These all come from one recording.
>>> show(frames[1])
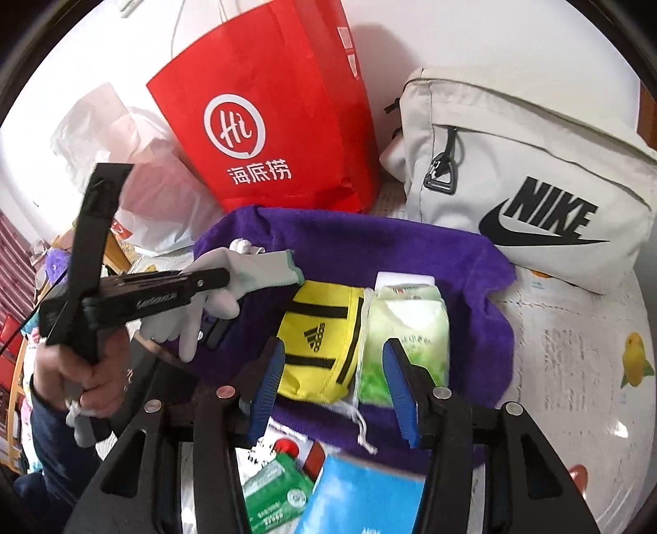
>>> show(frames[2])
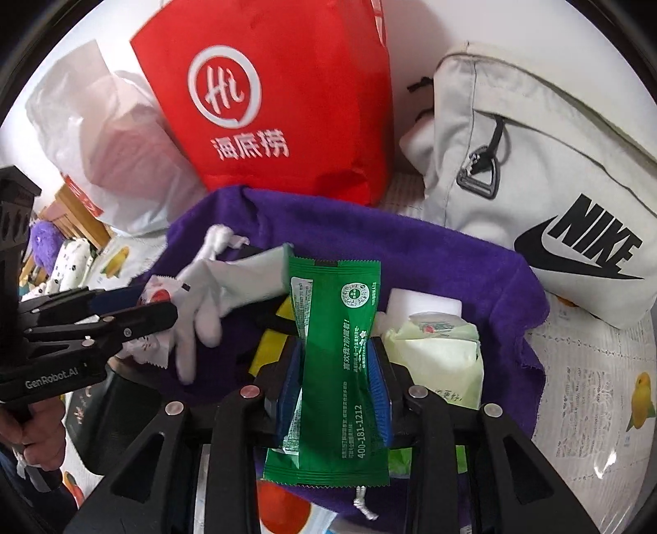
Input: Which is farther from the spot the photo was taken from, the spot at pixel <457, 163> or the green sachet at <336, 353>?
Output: the spot at pixel <457, 163>
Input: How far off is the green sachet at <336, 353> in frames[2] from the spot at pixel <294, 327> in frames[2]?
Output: 5.6 centimeters
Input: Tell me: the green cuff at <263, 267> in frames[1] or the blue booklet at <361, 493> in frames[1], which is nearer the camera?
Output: the blue booklet
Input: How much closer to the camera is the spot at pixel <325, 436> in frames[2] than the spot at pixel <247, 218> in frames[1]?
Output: 23.3 centimeters
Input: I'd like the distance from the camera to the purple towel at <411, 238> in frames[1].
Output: 24.3 centimeters
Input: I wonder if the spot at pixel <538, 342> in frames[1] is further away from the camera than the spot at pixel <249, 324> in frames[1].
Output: nope
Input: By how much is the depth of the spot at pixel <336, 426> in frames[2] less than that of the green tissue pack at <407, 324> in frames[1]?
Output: 6.4 centimeters
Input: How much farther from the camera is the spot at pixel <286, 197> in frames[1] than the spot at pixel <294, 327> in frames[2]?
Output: 12.8 centimeters
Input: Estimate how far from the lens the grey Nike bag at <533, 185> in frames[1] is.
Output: 15.2 centimeters
